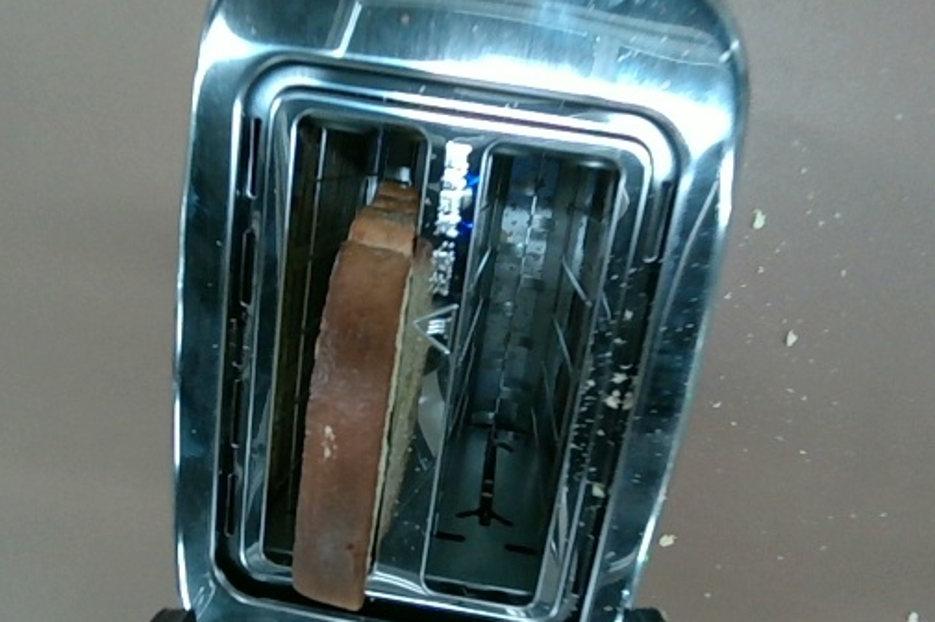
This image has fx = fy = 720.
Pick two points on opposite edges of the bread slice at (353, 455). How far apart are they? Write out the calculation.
Physical size ≈ 11.7 cm
Edges: (331, 605), (395, 186)
Size in pixels = √((395 - 331)² + (605 - 186)²) = 424 px
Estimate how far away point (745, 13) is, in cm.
33.9
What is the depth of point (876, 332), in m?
0.37
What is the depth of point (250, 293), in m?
0.20
